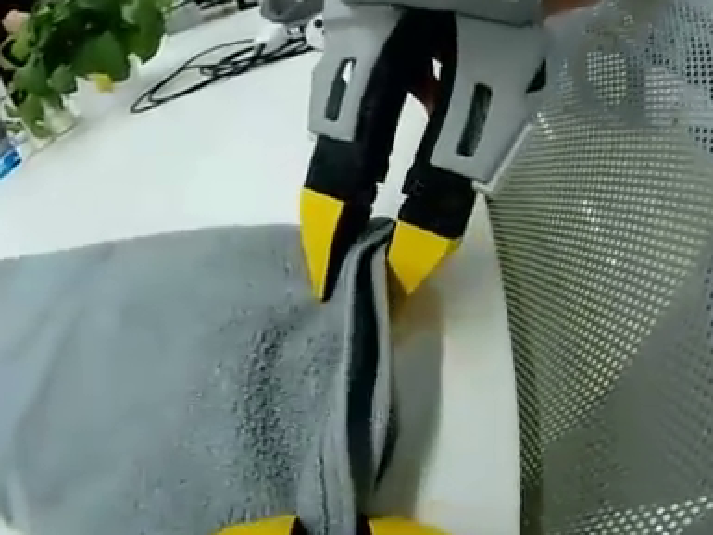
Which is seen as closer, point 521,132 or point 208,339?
point 521,132

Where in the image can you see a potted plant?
(73,28)

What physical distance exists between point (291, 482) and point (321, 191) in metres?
0.11

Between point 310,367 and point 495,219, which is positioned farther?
point 495,219

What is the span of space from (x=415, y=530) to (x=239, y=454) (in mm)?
68

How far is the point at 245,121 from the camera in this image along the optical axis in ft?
1.20

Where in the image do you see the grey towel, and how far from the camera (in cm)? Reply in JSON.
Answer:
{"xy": [137, 389], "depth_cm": 14.5}

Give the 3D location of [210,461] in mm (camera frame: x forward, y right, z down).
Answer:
(120, -53, 67)

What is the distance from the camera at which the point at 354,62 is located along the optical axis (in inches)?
5.54

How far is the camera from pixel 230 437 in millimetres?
127

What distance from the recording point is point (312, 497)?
10.3cm

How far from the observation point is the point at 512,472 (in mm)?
118

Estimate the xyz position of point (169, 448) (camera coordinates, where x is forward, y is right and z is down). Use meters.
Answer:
(0.125, -0.072, 0.066)

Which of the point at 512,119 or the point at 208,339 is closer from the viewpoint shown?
the point at 512,119

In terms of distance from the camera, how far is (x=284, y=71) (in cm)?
47.9

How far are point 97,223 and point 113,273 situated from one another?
5.08 inches

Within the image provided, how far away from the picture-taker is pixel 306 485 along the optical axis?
107mm

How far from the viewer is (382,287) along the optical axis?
6.00 inches

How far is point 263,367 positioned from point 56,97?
2.365 ft
